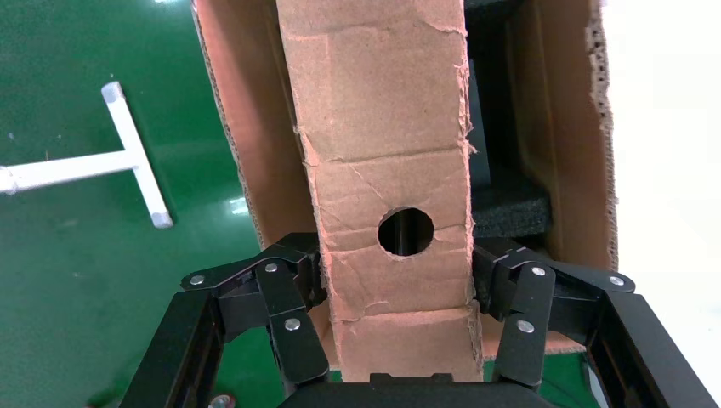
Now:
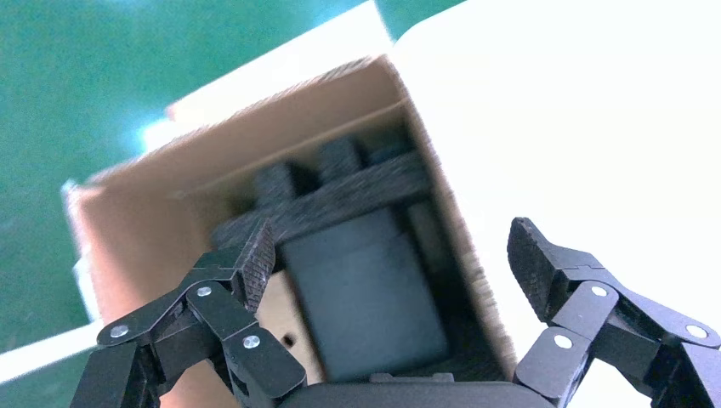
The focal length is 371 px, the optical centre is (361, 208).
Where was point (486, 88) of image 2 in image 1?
out of view
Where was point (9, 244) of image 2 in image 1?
[33, 57]
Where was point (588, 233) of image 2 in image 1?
[670, 77]
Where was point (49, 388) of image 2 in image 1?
[89, 203]
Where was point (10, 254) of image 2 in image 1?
[36, 69]
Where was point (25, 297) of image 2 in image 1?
[57, 116]
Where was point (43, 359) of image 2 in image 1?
[86, 172]
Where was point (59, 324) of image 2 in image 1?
[92, 146]
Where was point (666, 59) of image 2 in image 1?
out of view
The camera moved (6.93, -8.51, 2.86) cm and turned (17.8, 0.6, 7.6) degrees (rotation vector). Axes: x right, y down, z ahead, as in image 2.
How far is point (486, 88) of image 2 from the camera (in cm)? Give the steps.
Match in image 1: out of view, so can't triangulate
Estimated depth ≈ 41.8 cm
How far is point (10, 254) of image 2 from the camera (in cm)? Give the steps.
Match in image 1: (36, 69)
Lens distortion: small
With the camera's turn undone = (36, 69) rotated by (-17.8, -0.6, -7.6) degrees = (37, 231)
Shift in x = 37 - 10 = 27 px
Pixels from centre = 37 - 361 = -324 px
Depth = (focal length * move right - pixels from centre * move ahead) / shift = (371 * 6.93 - (-324) * 2.86) / 27 = (2571.03 - (-926.64)) / 27 = 3497.67 / 27 = 129.5 cm
